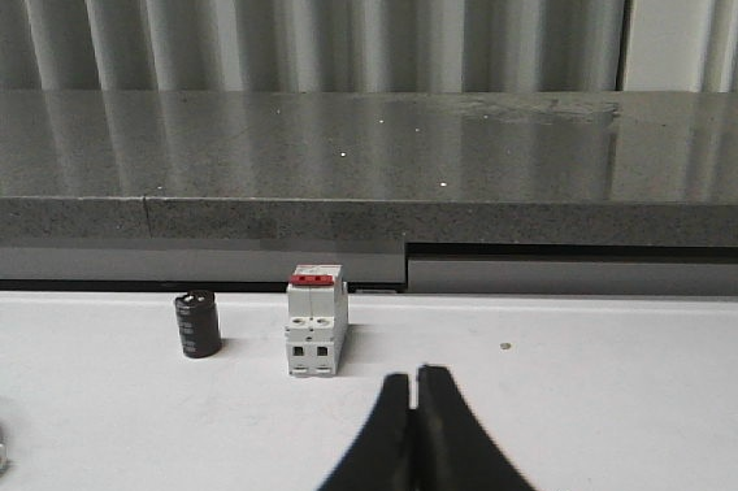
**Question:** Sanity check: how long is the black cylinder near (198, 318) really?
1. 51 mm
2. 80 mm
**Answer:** 1

